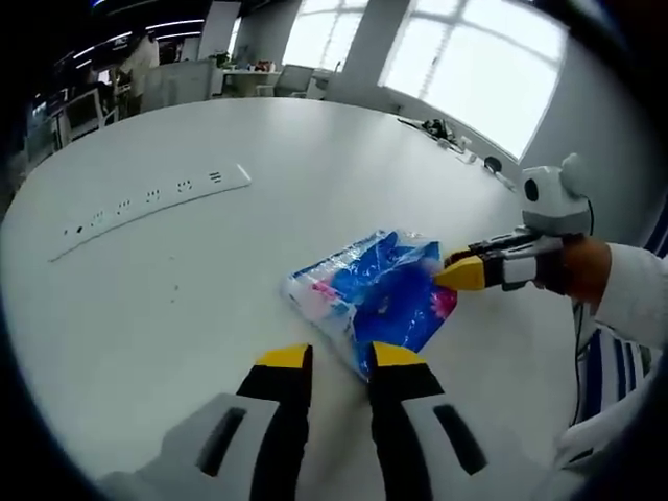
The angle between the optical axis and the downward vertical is 46 degrees.
